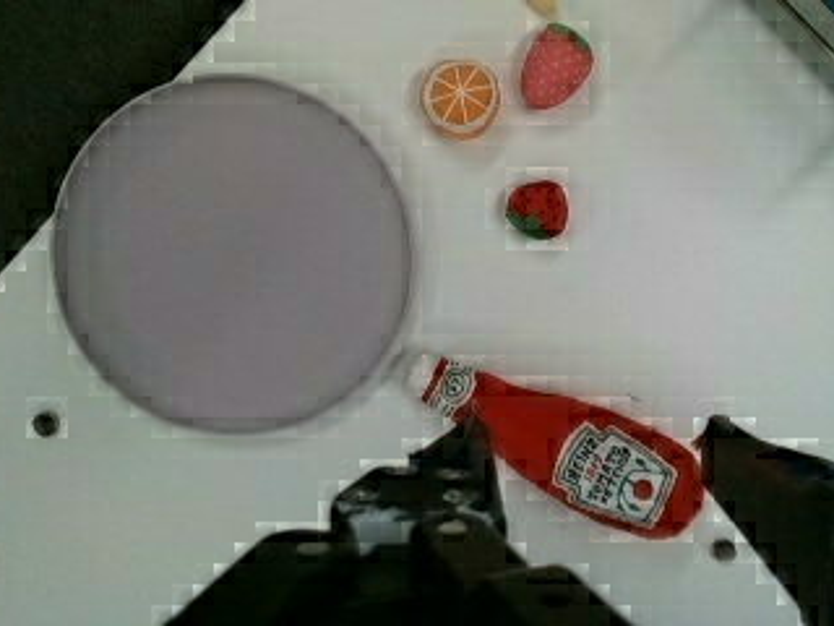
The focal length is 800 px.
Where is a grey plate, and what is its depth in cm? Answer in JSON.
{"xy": [233, 256], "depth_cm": 55.9}
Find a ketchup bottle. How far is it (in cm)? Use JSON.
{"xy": [572, 452], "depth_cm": 53.2}
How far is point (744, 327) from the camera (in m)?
0.587
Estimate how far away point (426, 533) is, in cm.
10.8
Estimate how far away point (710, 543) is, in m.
0.581
